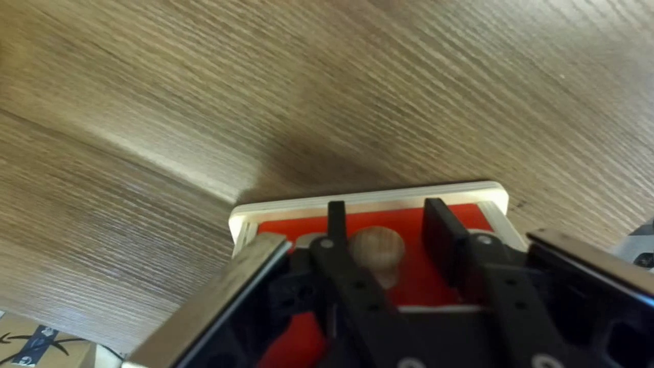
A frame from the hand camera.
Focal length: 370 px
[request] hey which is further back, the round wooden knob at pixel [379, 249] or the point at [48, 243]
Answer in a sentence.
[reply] Of the two, the round wooden knob at pixel [379, 249] and the point at [48, 243], the farther is the point at [48, 243].
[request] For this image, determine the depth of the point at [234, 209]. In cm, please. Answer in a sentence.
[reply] From the lens, the point at [234, 209] is about 21.1 centimeters away.
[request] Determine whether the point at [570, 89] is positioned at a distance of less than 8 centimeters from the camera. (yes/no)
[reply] no
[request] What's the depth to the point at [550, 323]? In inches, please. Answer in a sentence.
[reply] The estimated depth of the point at [550, 323] from the camera is 3.2 inches.
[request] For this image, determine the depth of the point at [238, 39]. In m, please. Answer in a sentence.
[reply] Measured from the camera, the point at [238, 39] is 0.167 meters away.
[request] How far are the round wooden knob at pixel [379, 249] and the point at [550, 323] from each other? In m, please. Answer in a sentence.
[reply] Going straight from the round wooden knob at pixel [379, 249] to the point at [550, 323] covers 0.082 meters.
